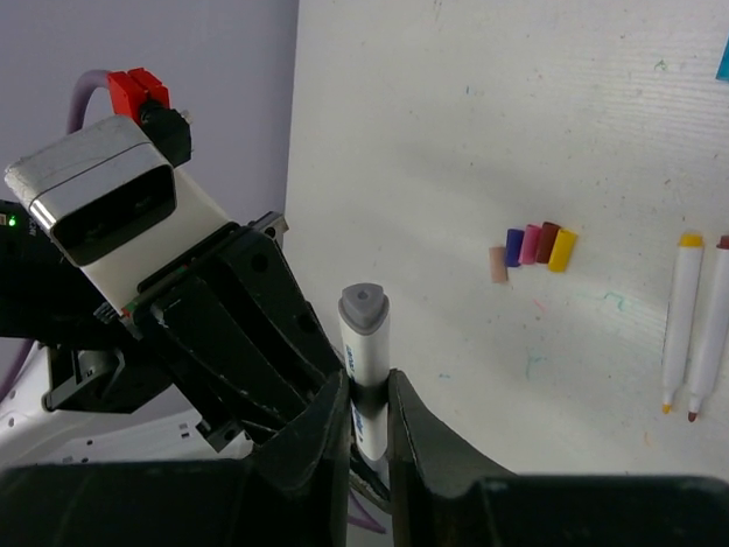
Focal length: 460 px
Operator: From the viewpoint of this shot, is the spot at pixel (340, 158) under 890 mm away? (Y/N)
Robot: Y
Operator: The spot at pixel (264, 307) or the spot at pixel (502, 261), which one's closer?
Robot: the spot at pixel (264, 307)
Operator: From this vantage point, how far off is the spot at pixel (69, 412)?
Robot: approx. 289 mm
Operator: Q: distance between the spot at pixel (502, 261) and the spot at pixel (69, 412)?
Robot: approx. 329 mm
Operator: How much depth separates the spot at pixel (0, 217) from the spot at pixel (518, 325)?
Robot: approx. 173 mm
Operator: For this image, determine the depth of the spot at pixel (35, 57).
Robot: approx. 539 mm
